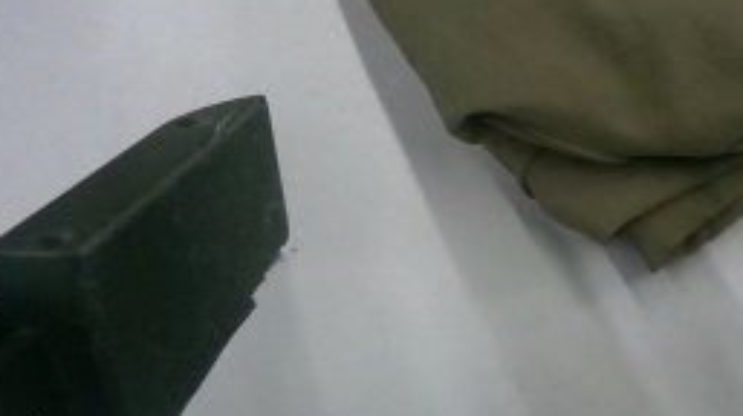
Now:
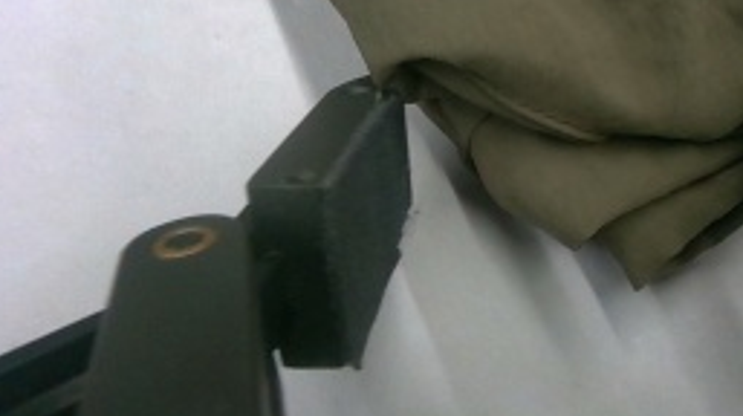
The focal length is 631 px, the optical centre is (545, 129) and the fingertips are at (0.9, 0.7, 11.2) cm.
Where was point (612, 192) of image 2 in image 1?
[628, 200]
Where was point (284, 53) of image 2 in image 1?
[386, 120]
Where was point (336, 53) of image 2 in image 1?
[423, 116]
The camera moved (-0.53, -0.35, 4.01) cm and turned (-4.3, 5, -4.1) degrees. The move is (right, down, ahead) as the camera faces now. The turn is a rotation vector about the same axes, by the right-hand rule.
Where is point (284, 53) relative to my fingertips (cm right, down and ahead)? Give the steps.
In image 1: (386, 120)
Lens distortion: small
With the camera's turn undone = (386, 120) rotated by (4.3, -5, 4.1) degrees = (328, 58)
Shift in x = 328 - 284 = 44 px
Pixels from centre = 328 - 545 = -217 px
Depth = (focal length * move right - pixels from centre * move ahead) / shift = (631 * (-0.53) - (-217) * 4.01) / 44 = (-334.43 - (-870.17)) / 44 = 535.74 / 44 = 12.2 cm
Right of the camera = (x - centre x) * depth / focal length = (284 - 545) * 12.2 / 631 = -5.0 cm
Down from the camera = (y - centre y) * depth / focal length = (53 - 129) * 12.2 / 631 = -1.5 cm
Offset = (right, down, depth) - fingertips = (-5.0, -1.5, 12.2) - (0.9, 0.7, 11.2) = (-5.9, -2.2, 1.0) cm
Between the fingers? no
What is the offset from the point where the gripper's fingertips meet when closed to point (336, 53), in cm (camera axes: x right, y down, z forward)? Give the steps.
In image 1: (423, 116)
Lens distortion: small
With the camera's turn undone = (423, 116) rotated by (4.3, -5, 4.1) degrees = (367, 57)
Shift in x = 367 - 336 = 31 px
Pixels from centre = 367 - 545 = -178 px
Depth = (focal length * move right - pixels from centre * move ahead) / shift = (631 * (-0.53) - (-178) * 4.01) / 31 = (-334.43 - (-713.78)) / 31 = 379.35 / 31 = 12.2 cm
Right of the camera = (x - centre x) * depth / focal length = (336 - 545) * 12.2 / 631 = -4.0 cm
Down from the camera = (y - centre y) * depth / focal length = (53 - 129) * 12.2 / 631 = -1.5 cm
Offset = (right, down, depth) - fingertips = (-4.0, -1.5, 12.2) - (0.9, 0.7, 11.2) = (-4.9, -2.2, 1.0) cm
Between the fingers? no
